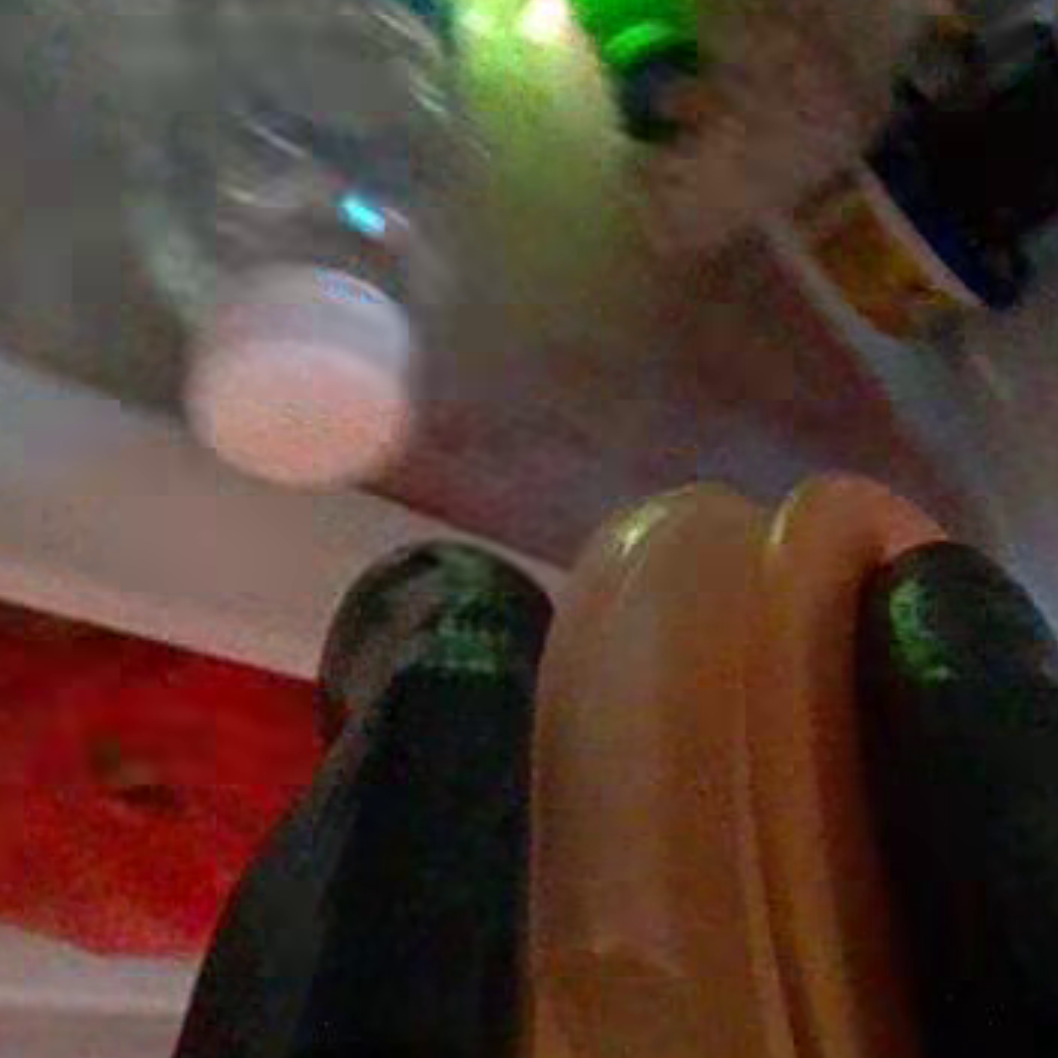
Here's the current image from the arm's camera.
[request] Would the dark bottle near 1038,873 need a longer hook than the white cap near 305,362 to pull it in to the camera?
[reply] No
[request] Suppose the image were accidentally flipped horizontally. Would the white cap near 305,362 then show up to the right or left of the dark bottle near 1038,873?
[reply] Right
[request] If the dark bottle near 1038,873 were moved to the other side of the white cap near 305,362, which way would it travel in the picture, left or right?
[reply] Left
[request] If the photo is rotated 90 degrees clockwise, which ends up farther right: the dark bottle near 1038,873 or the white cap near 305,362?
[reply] The white cap
